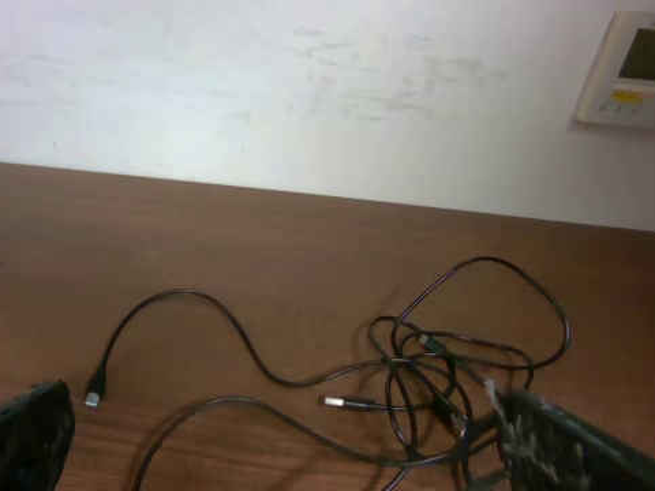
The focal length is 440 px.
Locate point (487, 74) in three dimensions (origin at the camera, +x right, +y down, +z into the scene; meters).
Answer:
(0.195, -0.209, 0.557)

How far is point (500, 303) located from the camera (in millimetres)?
449

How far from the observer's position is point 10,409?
73 millimetres

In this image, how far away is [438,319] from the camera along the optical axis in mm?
412

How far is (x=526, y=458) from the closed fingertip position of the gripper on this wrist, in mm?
47

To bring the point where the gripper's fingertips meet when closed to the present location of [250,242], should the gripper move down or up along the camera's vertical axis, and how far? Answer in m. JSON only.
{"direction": "up", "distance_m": 0.038}

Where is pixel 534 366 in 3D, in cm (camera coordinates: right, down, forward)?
(16.7, 9.8, 37.4)

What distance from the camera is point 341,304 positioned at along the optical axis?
410mm

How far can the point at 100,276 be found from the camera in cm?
39.5

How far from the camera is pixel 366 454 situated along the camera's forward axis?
11.00 inches

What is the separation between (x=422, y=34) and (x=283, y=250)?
0.30 meters

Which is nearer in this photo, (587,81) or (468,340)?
(468,340)

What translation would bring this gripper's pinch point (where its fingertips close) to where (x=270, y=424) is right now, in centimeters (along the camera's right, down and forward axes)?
(-2.9, 8.3, 19.3)

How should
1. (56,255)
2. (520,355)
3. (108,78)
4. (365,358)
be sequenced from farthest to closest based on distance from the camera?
(108,78) → (56,255) → (520,355) → (365,358)

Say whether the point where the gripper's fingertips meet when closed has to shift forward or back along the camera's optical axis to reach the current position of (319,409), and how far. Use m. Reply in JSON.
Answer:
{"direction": "forward", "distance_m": 0.210}

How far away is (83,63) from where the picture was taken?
53.4cm

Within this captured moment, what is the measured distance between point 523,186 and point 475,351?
1.092 feet

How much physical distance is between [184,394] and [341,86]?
16.41 inches

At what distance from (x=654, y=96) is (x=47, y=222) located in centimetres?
73.1

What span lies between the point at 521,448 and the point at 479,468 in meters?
0.23

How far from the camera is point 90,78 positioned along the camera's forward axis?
1.782 ft

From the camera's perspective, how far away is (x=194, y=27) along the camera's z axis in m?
0.52

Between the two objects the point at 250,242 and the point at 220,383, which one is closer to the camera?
the point at 220,383

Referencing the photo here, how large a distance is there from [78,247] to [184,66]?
0.866 feet

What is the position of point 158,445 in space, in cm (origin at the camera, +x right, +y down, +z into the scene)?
(-10.3, 12.2, 26.1)

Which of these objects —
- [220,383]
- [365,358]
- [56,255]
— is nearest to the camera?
[220,383]
